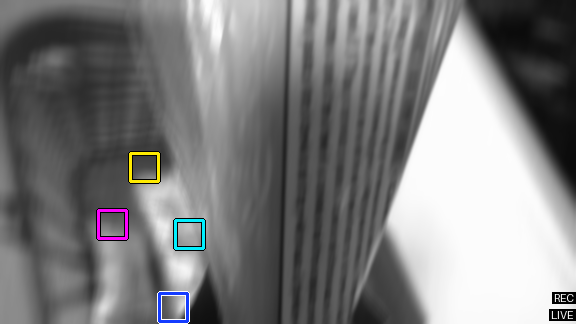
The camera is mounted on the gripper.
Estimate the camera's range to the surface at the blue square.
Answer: ~37.1 centimeters
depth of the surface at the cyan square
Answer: ~39.6 centimeters
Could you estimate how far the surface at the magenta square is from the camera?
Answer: ~39.3 centimeters
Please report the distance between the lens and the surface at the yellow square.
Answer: ~45.0 centimeters
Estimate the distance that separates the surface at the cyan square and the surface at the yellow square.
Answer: ~13.6 centimeters
